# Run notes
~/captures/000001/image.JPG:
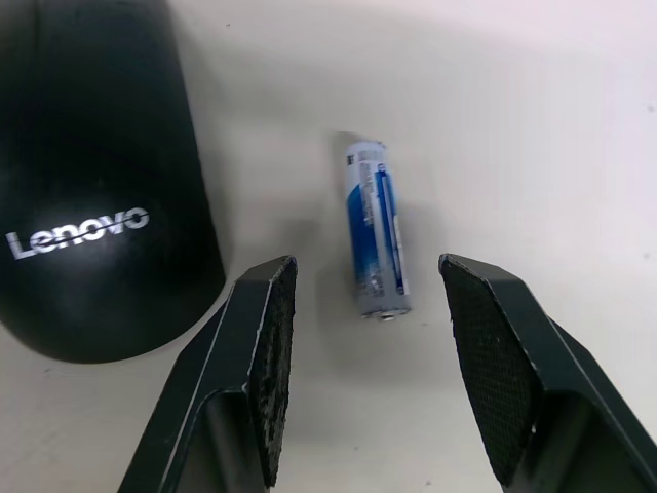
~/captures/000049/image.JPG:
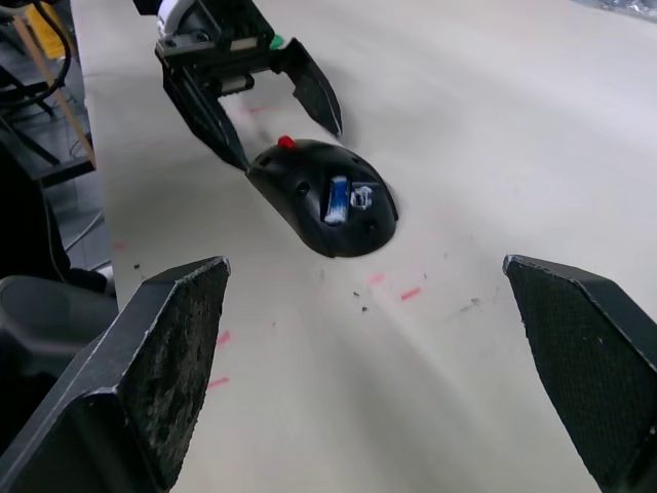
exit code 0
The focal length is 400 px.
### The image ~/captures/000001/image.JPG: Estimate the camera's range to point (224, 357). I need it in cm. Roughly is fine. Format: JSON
{"value_cm": 6}

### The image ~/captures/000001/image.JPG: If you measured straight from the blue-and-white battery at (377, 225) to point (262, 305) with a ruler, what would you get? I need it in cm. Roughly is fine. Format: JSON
{"value_cm": 5}

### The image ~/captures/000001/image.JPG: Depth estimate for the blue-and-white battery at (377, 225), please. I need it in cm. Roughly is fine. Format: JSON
{"value_cm": 12}

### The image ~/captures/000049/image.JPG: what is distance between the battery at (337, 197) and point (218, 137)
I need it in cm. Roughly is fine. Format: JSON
{"value_cm": 8}

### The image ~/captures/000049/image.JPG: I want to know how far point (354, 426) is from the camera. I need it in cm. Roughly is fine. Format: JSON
{"value_cm": 16}

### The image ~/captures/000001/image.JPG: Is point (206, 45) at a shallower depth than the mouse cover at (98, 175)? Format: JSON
{"value": false}

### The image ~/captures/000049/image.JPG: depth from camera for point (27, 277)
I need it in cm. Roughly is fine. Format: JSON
{"value_cm": 39}

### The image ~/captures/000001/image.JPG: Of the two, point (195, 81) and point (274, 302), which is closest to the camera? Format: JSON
{"value": "point (274, 302)"}

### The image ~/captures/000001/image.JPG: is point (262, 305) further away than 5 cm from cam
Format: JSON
{"value": true}

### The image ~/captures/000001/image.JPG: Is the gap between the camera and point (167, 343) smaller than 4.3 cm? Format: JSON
{"value": false}

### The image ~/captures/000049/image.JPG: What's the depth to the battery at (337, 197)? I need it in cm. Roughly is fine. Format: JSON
{"value_cm": 22}

